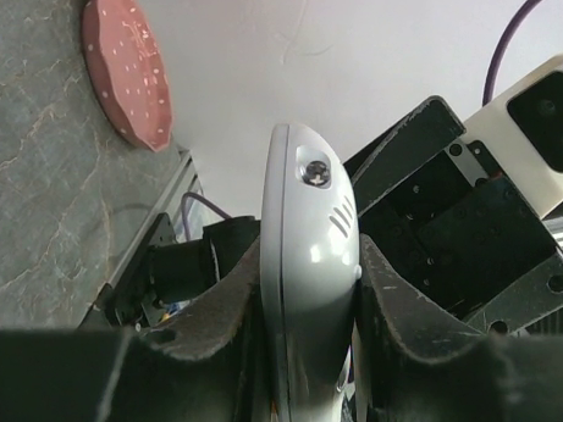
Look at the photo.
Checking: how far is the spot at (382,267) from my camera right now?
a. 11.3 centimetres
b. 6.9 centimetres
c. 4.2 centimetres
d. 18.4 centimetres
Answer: a
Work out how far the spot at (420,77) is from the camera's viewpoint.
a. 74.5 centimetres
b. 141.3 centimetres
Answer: a
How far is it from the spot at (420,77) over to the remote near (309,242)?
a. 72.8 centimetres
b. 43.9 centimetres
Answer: a
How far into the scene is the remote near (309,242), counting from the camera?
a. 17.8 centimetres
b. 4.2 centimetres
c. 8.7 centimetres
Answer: c
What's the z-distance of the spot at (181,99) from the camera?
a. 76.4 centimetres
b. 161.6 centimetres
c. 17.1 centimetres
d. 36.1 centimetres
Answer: a
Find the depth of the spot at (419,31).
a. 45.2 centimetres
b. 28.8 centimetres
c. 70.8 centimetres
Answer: c
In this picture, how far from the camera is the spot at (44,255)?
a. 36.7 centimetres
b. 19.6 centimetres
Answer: a
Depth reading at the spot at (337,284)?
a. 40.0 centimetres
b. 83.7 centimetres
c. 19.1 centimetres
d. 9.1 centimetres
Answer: d
